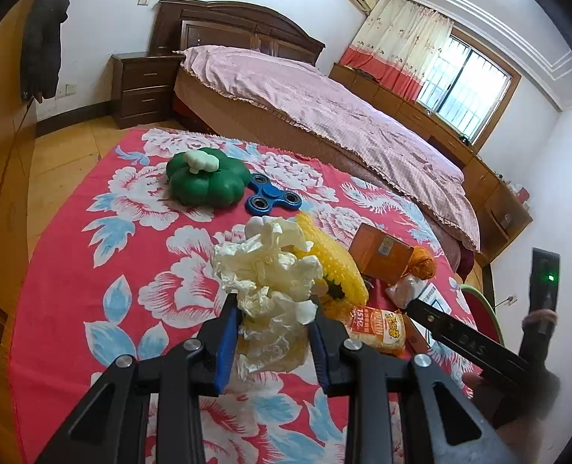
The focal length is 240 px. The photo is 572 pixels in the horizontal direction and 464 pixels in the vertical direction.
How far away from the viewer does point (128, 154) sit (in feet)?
0.804

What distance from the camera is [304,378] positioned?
0.490ft

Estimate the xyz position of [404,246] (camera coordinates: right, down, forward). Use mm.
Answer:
(115, 13, 205)

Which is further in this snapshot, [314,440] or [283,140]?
[283,140]

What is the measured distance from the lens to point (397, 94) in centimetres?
250.0

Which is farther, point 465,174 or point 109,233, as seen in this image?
point 465,174

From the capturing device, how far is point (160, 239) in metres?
0.185

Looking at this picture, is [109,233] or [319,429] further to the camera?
[109,233]

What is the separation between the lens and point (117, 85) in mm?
1018

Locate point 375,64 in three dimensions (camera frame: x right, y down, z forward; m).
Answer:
(1.291, -2.386, 2.524)

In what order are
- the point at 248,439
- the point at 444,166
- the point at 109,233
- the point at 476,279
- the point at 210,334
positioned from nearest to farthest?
1. the point at 210,334
2. the point at 248,439
3. the point at 109,233
4. the point at 444,166
5. the point at 476,279

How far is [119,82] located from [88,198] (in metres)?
1.479

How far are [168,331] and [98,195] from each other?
166mm

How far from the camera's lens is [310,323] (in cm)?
9.6

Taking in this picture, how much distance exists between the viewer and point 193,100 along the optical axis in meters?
1.189

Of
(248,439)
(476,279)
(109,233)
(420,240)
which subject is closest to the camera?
(248,439)

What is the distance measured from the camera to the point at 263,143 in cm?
100.5

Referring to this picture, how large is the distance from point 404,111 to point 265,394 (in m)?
3.305

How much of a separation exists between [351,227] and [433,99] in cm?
367.4

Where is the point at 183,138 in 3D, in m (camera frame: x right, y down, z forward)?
(-0.152, -0.141, 0.309)

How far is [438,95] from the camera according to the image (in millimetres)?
2488

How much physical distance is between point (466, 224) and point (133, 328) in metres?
0.944

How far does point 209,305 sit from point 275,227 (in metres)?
0.095
